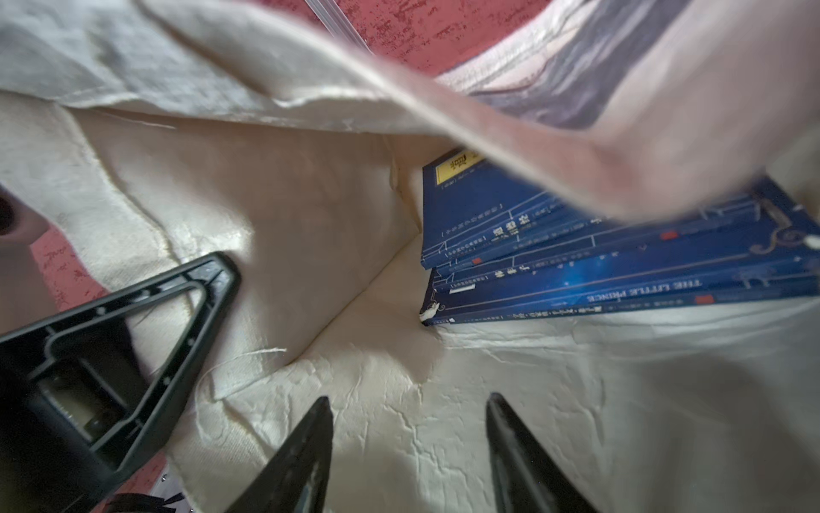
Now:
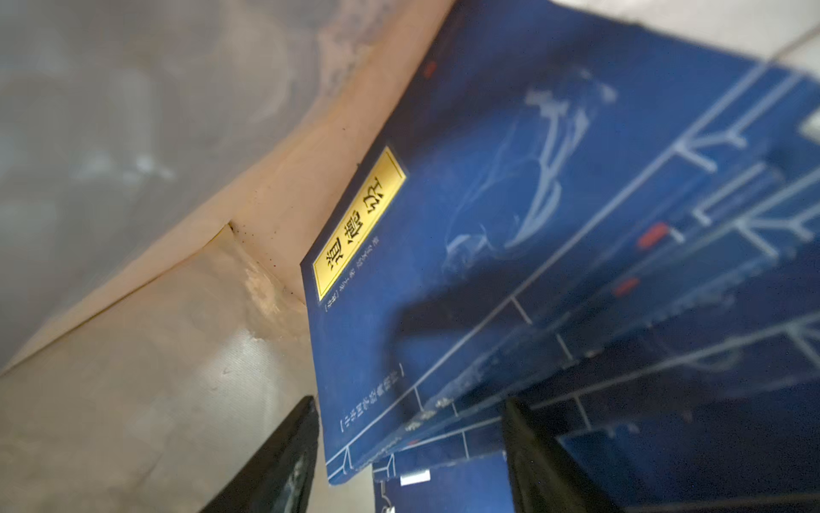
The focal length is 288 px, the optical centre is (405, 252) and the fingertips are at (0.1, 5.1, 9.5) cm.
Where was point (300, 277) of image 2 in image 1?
[418, 172]
